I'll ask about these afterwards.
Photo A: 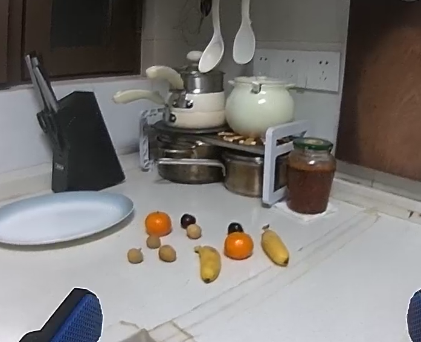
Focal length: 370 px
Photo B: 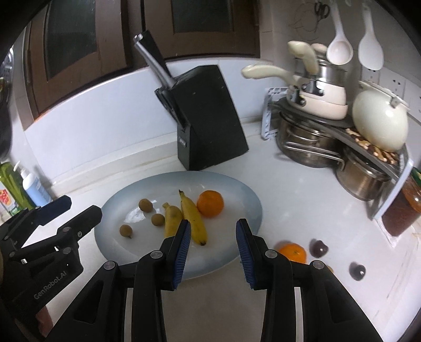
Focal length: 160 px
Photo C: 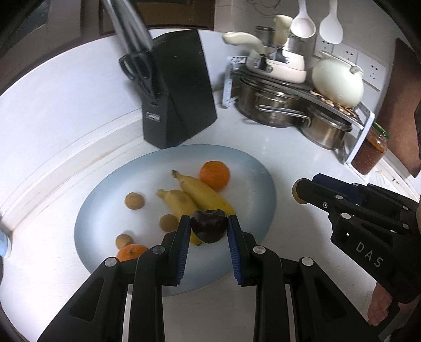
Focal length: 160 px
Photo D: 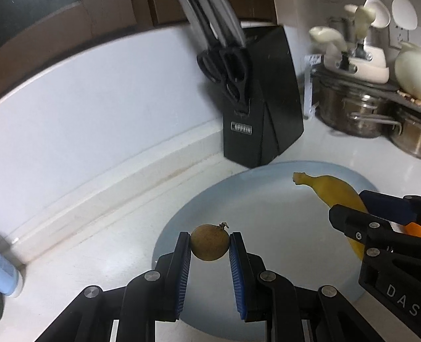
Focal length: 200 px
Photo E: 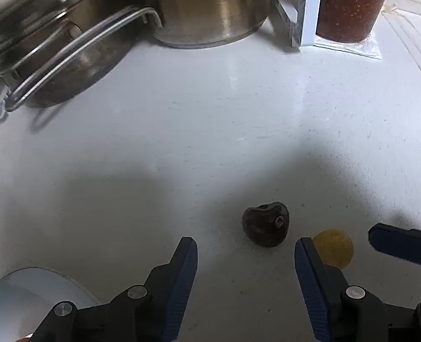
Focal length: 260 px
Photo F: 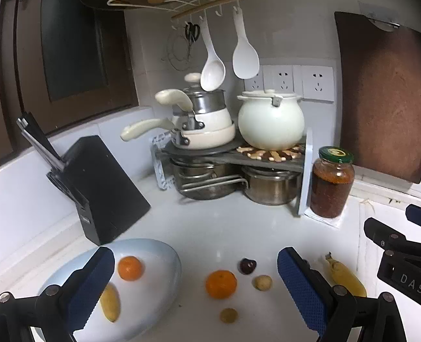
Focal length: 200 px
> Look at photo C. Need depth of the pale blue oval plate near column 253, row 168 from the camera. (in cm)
Close to 26.7 cm.
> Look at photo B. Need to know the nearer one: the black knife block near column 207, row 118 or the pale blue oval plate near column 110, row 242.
The pale blue oval plate, by the look of it.
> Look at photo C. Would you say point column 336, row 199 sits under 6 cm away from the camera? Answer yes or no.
No.
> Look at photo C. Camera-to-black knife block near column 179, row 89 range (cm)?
Approximately 24.3 cm.
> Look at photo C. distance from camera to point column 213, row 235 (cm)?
Around 11.4 cm.
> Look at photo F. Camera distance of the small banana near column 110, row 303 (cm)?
Approximately 22.7 cm.
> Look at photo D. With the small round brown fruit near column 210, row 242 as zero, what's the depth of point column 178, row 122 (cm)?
Point column 178, row 122 sits 23.8 cm further back.
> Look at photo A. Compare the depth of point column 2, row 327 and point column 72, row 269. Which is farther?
Point column 72, row 269, it's more distant.
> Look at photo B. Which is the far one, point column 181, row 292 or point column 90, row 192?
That's point column 90, row 192.
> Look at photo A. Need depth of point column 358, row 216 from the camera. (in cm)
About 73.1 cm from the camera.
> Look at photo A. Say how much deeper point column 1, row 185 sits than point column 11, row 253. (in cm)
Looks like 21.6 cm.
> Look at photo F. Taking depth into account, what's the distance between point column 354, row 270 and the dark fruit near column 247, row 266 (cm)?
About 20.6 cm apart.
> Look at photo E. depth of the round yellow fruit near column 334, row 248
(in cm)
Looks like 13.1 cm.
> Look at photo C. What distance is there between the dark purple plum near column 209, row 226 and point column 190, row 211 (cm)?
My estimate is 8.9 cm.
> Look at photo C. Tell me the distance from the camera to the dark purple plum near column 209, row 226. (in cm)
Looks like 11.2 cm.
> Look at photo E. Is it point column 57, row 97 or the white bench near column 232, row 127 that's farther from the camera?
I think point column 57, row 97.
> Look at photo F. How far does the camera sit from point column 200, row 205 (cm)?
It's 50.2 cm away.
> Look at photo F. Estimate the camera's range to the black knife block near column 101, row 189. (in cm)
Around 36.0 cm.
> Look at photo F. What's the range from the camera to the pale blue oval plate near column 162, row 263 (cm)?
Close to 32.3 cm.
